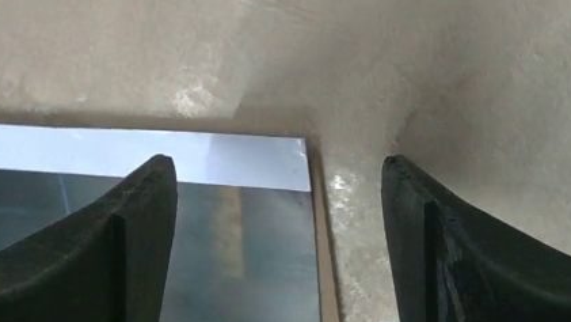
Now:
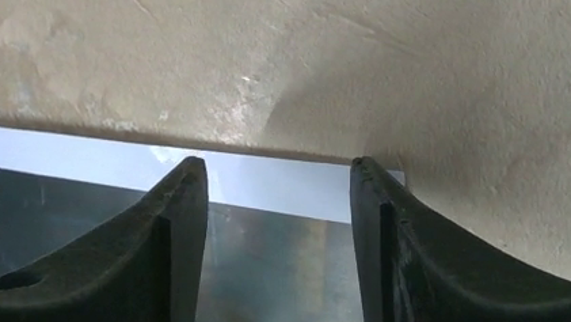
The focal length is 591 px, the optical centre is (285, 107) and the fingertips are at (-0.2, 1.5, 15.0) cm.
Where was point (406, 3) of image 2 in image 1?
out of view
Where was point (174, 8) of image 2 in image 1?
out of view
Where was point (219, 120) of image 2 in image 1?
[135, 97]
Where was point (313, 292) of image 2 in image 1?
[235, 258]
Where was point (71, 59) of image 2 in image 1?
out of view
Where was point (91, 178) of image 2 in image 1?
[12, 165]
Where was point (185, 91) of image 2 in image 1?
[101, 71]
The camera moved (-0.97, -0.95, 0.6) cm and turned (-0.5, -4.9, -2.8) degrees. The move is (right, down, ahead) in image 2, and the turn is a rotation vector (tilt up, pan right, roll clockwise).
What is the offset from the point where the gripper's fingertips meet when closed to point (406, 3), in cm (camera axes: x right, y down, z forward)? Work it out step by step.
In image 1: out of view, so can't triangulate
Depth ≈ 13.8 cm
Right of the camera = (x - centre x) · depth / focal length = (406 - 285) · 13.8 / 591 = 2.8 cm
Down from the camera = (y - centre y) · depth / focal length = (3 - 107) · 13.8 / 591 = -2.4 cm
Offset = (right, down, depth) - fingertips = (2.8, -2.4, 13.8) - (-0.2, 1.5, 15.0) = (3.0, -3.9, -1.2) cm
Between the fingers? no
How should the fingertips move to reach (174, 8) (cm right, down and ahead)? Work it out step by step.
In image 1: out of view, so can't triangulate
Depth ≈ 16.4 cm
Right of the camera = (x - centre x) · depth / focal length = (174 - 285) · 16.4 / 591 = -3.1 cm
Down from the camera = (y - centre y) · depth / focal length = (8 - 107) · 16.4 / 591 = -2.7 cm
Offset = (right, down, depth) - fingertips = (-3.1, -2.7, 16.4) - (-0.2, 1.5, 15.0) = (-2.9, -4.2, 1.4) cm
Between the fingers? no
